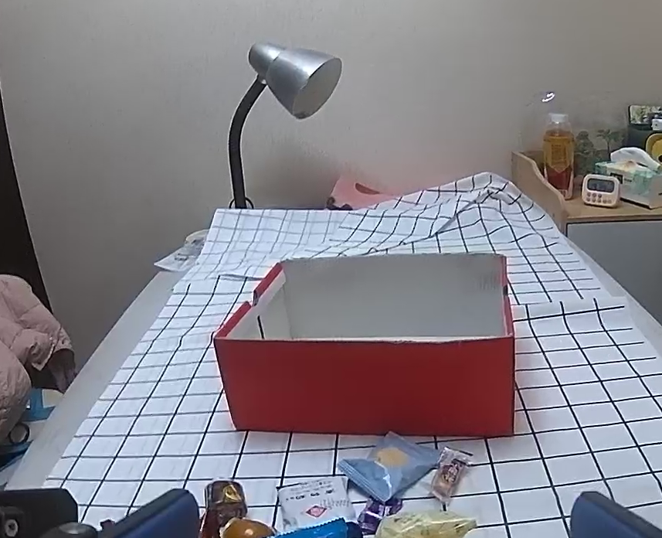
> Please tell me the depth of point (381, 480) as seen from the camera. Report lengths in m.
0.46 m
> Could you figure out which of point (511, 101) and point (455, 242) is farther away?
point (511, 101)
> How do point (615, 175) and point (213, 93) compare, which is closer to the camera?
point (615, 175)
> distance from point (213, 93) to point (511, 101) (m)?
0.71 m
> is point (459, 40) further away than 0.59 m from cam
yes
> Say the depth of point (445, 195). Report lengths in m.
1.22 m
